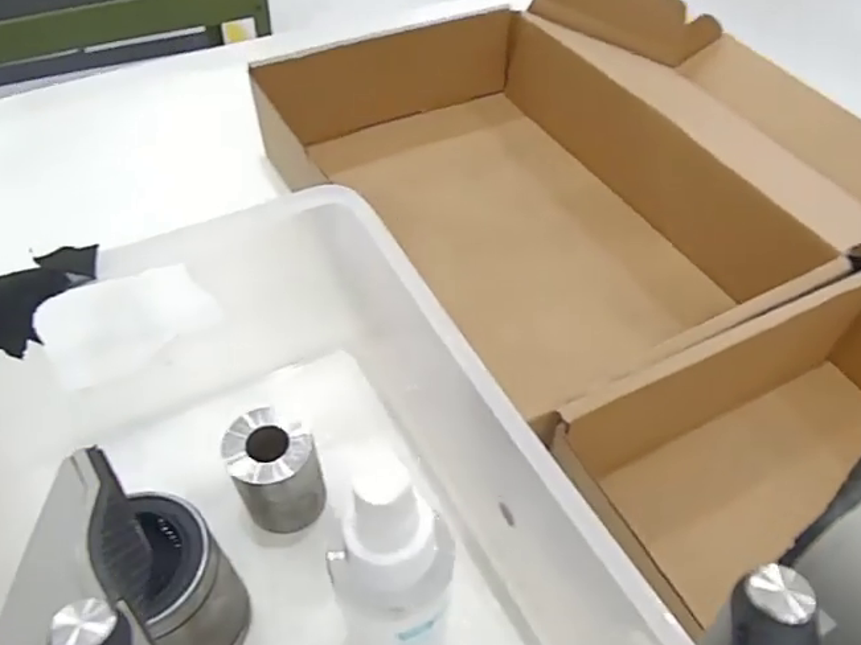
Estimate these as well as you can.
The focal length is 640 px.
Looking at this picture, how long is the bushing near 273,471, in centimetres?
6.0 cm
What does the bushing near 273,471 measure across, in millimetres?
36 mm
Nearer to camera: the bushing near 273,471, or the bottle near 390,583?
the bottle
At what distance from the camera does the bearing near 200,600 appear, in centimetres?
21.7 cm
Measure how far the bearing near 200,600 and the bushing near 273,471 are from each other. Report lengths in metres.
0.058 m
